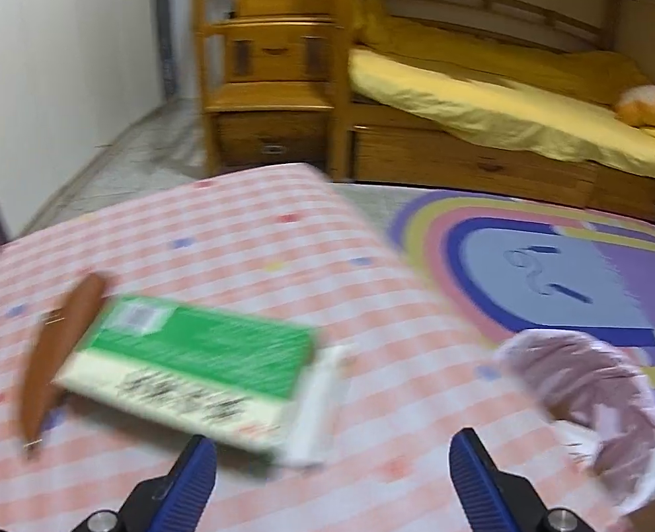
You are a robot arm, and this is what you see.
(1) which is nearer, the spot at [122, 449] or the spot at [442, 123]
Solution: the spot at [122, 449]
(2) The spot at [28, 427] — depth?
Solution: 18.4 centimeters
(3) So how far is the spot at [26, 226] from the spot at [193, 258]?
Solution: 123.6 centimeters
